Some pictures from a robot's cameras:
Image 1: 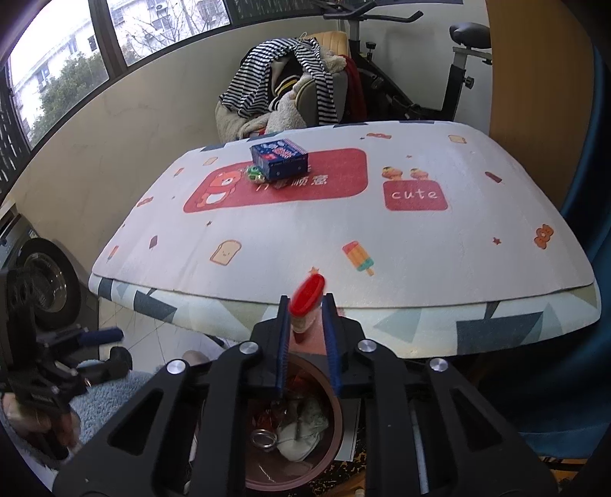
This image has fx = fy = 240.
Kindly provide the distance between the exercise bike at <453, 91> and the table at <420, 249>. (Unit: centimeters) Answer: approx. 87.4 centimeters
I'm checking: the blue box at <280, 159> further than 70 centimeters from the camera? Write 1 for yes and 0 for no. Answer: 0
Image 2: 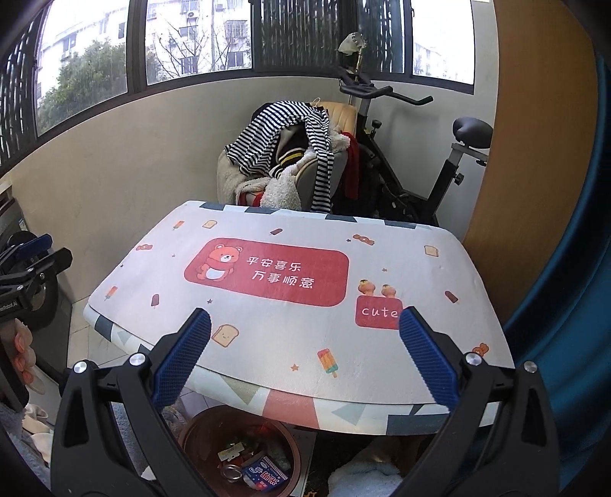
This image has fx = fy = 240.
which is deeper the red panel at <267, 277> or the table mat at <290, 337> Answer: the red panel
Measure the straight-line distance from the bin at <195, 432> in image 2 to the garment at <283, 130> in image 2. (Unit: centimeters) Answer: approx. 105.6 centimeters
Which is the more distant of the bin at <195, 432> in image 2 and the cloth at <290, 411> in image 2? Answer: the bin
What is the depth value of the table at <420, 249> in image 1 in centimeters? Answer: approx. 25.0 centimeters
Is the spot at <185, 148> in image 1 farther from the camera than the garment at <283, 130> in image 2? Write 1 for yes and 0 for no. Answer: 1
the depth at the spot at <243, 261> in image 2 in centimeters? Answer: approx. 54.8 centimeters
